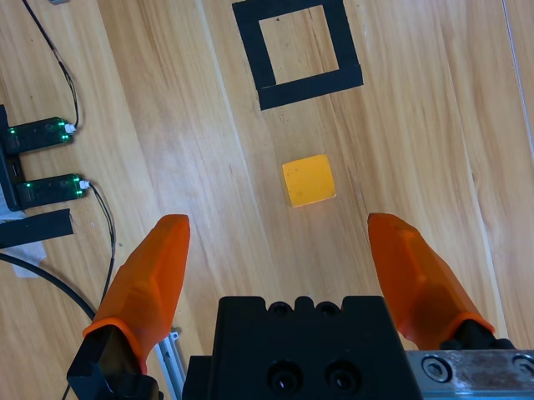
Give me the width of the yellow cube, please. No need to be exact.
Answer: Something like 4 cm.
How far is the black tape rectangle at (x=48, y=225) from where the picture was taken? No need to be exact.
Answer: 31 cm.
